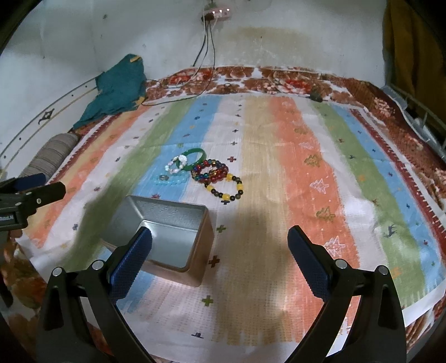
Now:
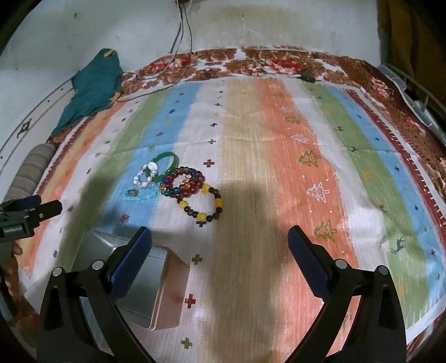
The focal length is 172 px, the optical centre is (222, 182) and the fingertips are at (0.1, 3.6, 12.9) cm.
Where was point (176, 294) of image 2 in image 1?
[203, 256]
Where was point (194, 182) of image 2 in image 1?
[221, 171]
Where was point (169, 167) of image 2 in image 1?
[198, 160]
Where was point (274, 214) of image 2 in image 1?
[284, 199]
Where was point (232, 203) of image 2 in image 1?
[251, 188]
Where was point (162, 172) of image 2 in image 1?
[191, 163]
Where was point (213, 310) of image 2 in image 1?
[234, 268]
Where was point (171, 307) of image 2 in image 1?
[197, 268]
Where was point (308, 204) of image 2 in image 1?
[311, 193]
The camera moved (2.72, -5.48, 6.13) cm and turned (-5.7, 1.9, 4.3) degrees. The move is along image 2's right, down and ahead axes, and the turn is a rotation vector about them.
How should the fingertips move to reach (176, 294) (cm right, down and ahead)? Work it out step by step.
In image 1: (203, 256)
Lens distortion: too large to triangulate
Depth ≈ 15.6 cm
Right of the camera ≈ -5.2 cm
Down from the camera ≈ 12.4 cm
From the fingertips = (right, down, depth) − fingertips = (-5.2, 12.4, 15.6) − (0.1, 3.6, 12.9) = (-5.3, 8.8, 2.7) cm
Is that point where the fingertips would close? no
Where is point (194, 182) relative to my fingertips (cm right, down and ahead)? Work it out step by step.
In image 1: (221, 171)
Lens distortion: small
Without the rotation = (221, 171) rotated by (5.7, -1.9, -4.3) degrees = (214, 154)
Shift in y = 154 − 182 = -28 px
Pixels from centre = 154 − 182 = -28 px
Depth = (focal length × move down − pixels from centre × move ahead) / shift = (172 × (-5.48) − (-28) × 6.13) / (-28) = (-942.56 − (-171.64)) / (-28) = -770.92 / (-28) = 27.5 cm
Right of the camera = (x − centre x) × depth / focal length = (194 − 222) × 27.5 / 172 = -4.5 cm
Down from the camera = (y − centre y) × depth / focal length = (182 − 182) × 27.5 / 172 = 0.0 cm
From the fingertips = (right, down, depth) − fingertips = (-4.5, 0.0, 27.5) − (0.1, 3.6, 12.9) = (-4.6, -3.6, 14.6) cm
Is that point where the fingertips would close? no
